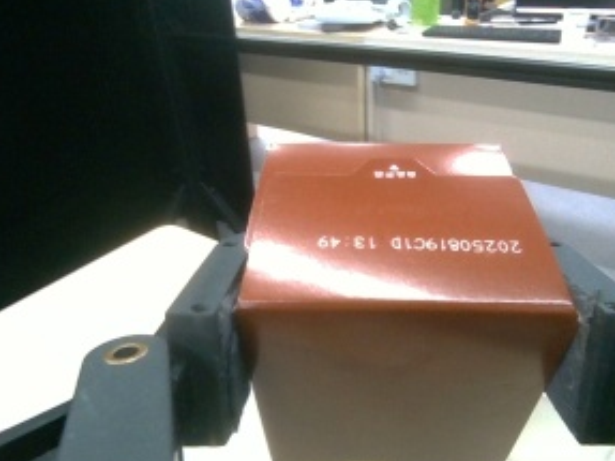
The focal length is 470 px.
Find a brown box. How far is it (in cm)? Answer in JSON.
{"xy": [406, 311], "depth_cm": 7.3}
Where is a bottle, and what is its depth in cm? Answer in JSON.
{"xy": [470, 20], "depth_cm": 165.5}
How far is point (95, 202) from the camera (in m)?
1.38
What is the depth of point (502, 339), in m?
0.08
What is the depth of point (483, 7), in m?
1.68
